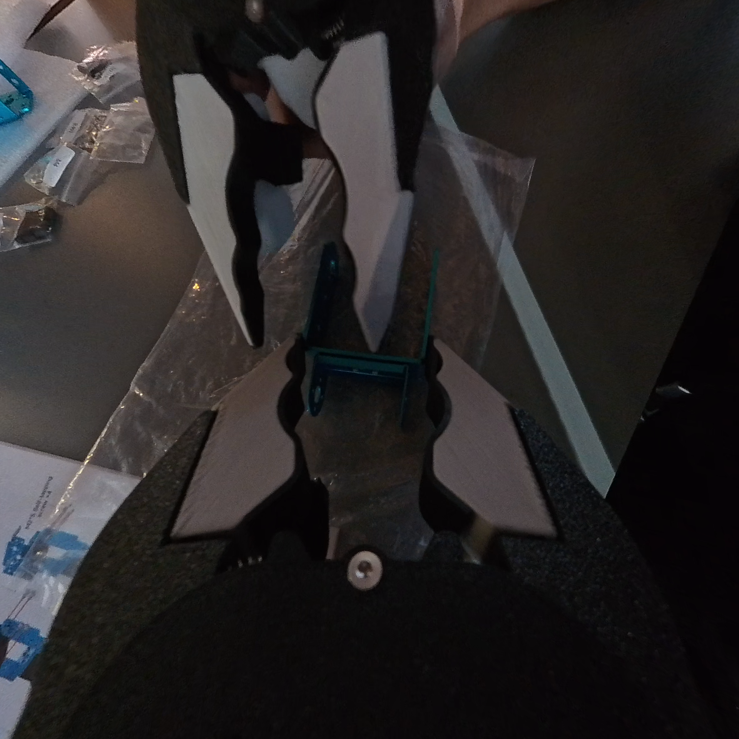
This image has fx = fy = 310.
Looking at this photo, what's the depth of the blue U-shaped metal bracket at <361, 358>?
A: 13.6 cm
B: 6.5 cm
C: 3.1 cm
A
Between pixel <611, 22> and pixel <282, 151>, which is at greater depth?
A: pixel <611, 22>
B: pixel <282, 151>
A
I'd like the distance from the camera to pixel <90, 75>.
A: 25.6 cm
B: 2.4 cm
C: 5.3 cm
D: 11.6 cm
A
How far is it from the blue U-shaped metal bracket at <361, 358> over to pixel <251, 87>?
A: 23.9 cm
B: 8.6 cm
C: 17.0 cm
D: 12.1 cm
D
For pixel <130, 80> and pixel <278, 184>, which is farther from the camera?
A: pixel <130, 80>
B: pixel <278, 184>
A
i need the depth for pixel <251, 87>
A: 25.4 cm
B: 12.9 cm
B
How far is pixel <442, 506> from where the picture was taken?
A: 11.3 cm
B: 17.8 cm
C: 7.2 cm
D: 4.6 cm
C
